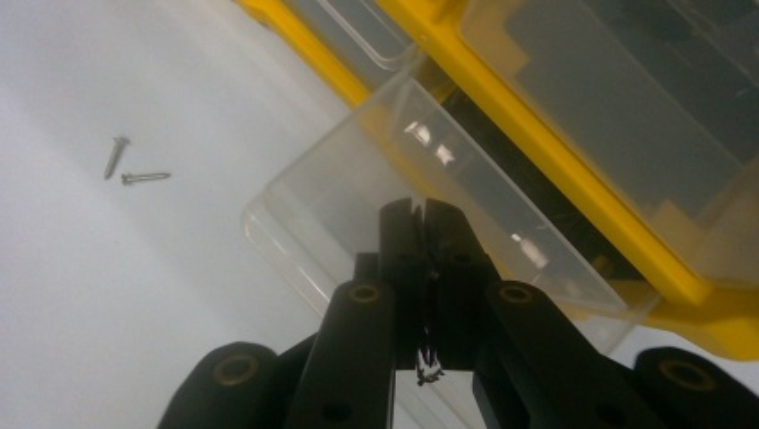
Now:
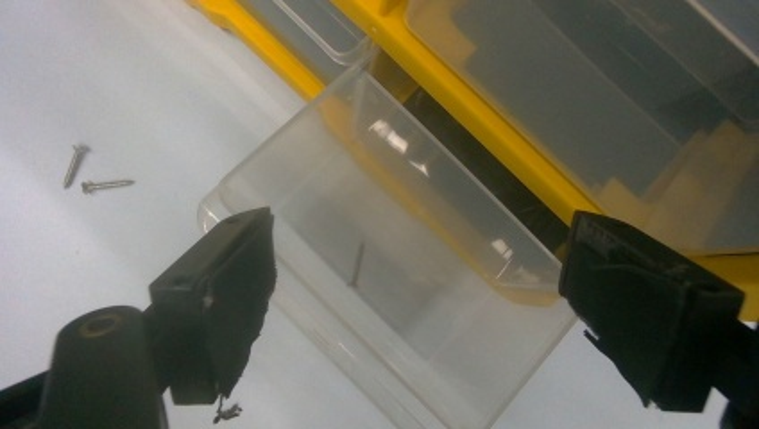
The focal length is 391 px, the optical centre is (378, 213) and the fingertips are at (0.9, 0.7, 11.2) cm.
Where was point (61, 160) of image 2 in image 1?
[102, 151]
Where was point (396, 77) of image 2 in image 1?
[436, 78]
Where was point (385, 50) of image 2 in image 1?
[433, 57]
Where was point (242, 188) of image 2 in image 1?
[283, 192]
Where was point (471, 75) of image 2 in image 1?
[522, 87]
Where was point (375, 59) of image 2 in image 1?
[421, 65]
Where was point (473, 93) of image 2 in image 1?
[521, 104]
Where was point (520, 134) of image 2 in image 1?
[567, 148]
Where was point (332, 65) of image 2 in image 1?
[373, 67]
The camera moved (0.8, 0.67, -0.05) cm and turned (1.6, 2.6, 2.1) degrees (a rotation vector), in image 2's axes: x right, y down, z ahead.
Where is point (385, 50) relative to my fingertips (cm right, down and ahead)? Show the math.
Match in image 1: (433, 57)
Lens distortion: small
Corrected for the turn = (433, 57) rotated by (-1.6, -2.6, -2.1) degrees = (409, 69)
Disparity in x = 409 - 385 = 24 px
Pixels from centre = 409 - 378 = 31 px
Depth = (focal length × move right - pixels from centre × move ahead) / disparity = (391 × 0.8 - 31 × (-0.05)) / 24 = (312.8 - (-1.55)) / 24 = 314.35 / 24 = 13.1 cm
Right of the camera = (x - centre x) × depth / focal length = (385 - 378) × 13.1 / 391 = 0.2 cm
Down from the camera = (y - centre y) × depth / focal length = (50 - 213) × 13.1 / 391 = -5.5 cm
From the fingertips = (right, down, depth) - fingertips = (0.2, -5.5, 13.1) - (0.9, 0.7, 11.2) = (-0.7, -6.2, 1.9) cm
Between the fingers? no
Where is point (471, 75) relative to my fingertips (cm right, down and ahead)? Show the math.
Match in image 1: (522, 87)
Lens distortion: small
Corrected for the turn = (522, 87) rotated by (-1.6, -2.6, -2.1) degrees = (497, 96)
Disparity in x = 497 - 471 = 26 px
Pixels from centre = 497 - 378 = 119 px
Depth = (focal length × move right - pixels from centre × move ahead) / disparity = (391 × 0.8 - 119 × (-0.05)) / 26 = (312.8 - (-5.95)) / 26 = 318.75 / 26 = 12.3 cm
Right of the camera = (x - centre x) × depth / focal length = (471 - 378) × 12.3 / 391 = 2.9 cm
Down from the camera = (y - centre y) × depth / focal length = (75 - 213) × 12.3 / 391 = -4.3 cm
From the fingertips = (right, down, depth) - fingertips = (2.9, -4.3, 12.3) - (0.9, 0.7, 11.2) = (2.0, -5.0, 1.1) cm
Between the fingers? no
